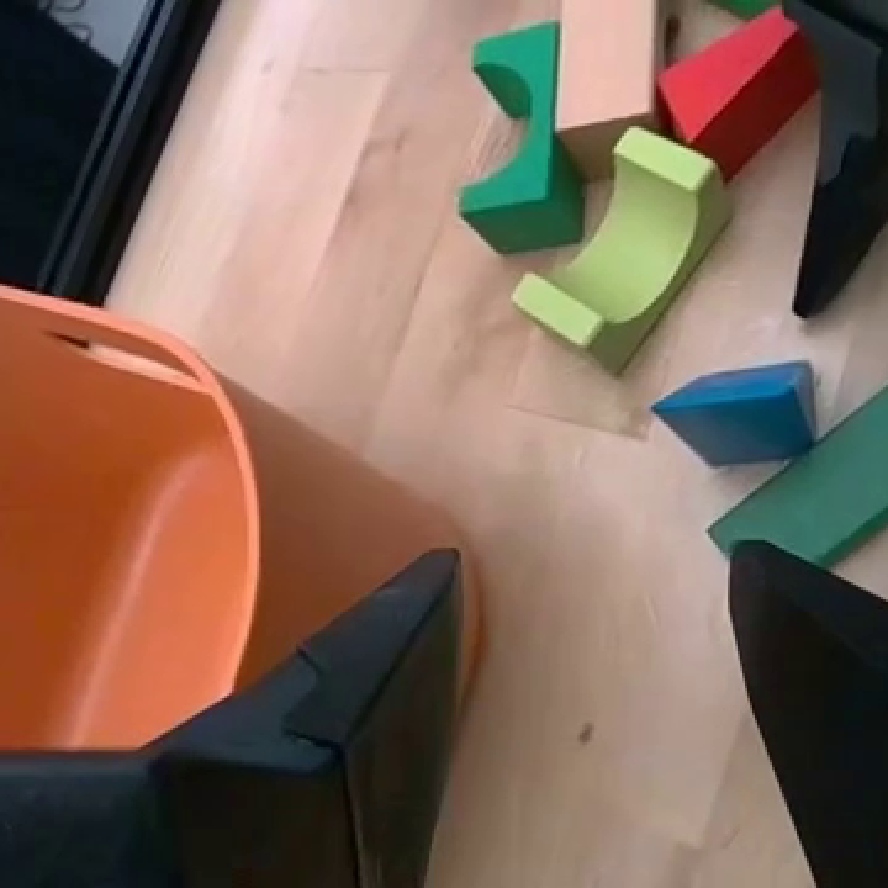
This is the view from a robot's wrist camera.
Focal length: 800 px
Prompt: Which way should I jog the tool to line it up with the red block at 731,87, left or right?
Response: Right!

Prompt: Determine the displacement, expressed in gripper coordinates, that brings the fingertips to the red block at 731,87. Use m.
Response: Using the gripper's own axes, the move from the fingertips to the red block at 731,87 is 0.047 m right, 0.074 m up and 0.136 m forward.

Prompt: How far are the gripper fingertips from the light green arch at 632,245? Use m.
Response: The fingertips are 0.150 m from the light green arch at 632,245.

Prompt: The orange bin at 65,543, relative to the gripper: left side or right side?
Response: I'm going with left.

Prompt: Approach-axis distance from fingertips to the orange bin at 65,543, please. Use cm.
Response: About 15.7 cm along the axis.

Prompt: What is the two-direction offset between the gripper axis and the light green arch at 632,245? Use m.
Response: In gripper coordinates, pointing the fingers straight at the light green arch at 632,245 calls for a shift of 0.024 m right and 0.032 m up.

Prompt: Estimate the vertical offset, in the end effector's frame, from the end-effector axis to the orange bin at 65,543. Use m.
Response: The up/down offset of the orange bin at 65,543 from the tool axis, in the gripper's own frame, is 0.072 m down.

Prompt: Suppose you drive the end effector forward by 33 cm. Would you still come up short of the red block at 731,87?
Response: nope

